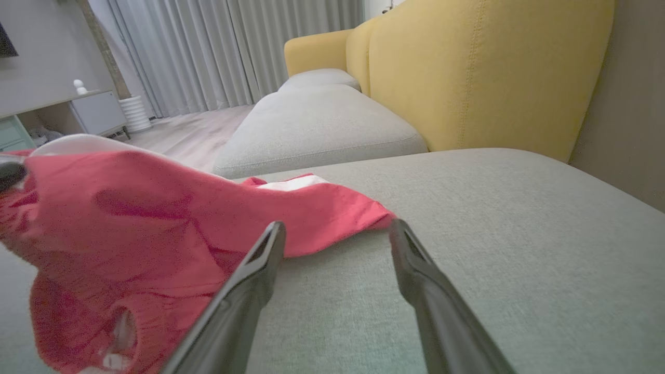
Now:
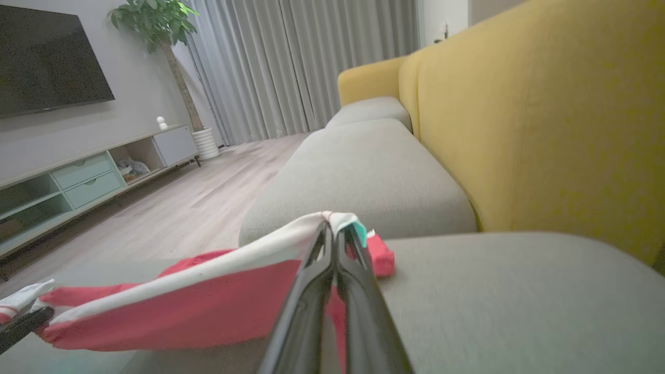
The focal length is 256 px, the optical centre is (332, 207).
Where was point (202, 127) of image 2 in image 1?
[129, 94]
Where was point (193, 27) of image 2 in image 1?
out of view
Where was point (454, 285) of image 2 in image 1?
[431, 171]
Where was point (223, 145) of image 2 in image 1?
[154, 117]
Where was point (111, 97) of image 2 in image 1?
[12, 53]
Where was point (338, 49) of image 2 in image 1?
[283, 17]
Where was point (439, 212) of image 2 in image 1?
[402, 146]
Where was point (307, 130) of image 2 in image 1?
[252, 102]
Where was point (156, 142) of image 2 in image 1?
[75, 108]
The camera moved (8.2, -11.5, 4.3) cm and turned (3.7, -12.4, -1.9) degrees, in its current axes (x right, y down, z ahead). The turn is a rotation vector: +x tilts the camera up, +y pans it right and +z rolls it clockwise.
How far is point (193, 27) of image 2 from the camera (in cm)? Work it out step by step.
Same point in image 1: out of view, so can't triangulate
Depth by eye ≈ 269.9 cm
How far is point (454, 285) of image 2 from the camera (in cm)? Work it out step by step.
Same point in image 1: (431, 171)
Lens distortion: small
Without the rotation = (431, 171) rotated by (-3.7, 12.4, 1.9) degrees = (502, 189)
Shift in y = 189 - 285 = -96 px
Pixels from centre = 189 - 207 = -18 px
Depth = (focal length · move down - pixels from centre · move ahead) / shift = (256 · (-11.5) - (-18) · 4.3) / (-96) = (-2944 - (-77.4)) / (-96) = -2866.6 / (-96) = 29.9 cm
